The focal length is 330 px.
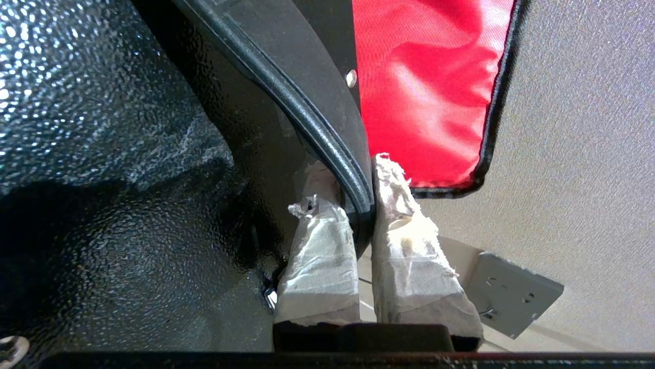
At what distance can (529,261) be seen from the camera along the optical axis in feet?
1.149

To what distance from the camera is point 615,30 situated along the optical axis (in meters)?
0.191

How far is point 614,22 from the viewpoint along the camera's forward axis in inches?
7.44

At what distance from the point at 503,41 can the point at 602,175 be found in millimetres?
130

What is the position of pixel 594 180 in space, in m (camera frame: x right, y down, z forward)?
(0.208, -0.003, 0.256)

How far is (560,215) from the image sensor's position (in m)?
0.293

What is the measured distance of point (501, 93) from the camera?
0.250 m

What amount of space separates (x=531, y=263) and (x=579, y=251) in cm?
5.1

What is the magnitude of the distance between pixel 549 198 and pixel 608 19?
0.149m

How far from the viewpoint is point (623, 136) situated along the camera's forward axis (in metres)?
0.225

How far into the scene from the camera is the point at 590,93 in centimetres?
21.9

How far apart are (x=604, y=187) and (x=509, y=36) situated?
0.468 feet

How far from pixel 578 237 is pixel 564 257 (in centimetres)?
3.4

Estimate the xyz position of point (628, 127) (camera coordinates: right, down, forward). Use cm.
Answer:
(20.2, -3.8, 22.0)

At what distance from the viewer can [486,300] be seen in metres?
0.431

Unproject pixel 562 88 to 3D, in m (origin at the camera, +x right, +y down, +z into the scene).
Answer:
(0.161, -0.066, 0.225)

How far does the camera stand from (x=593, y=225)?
28.2 cm

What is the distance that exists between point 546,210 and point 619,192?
0.056m
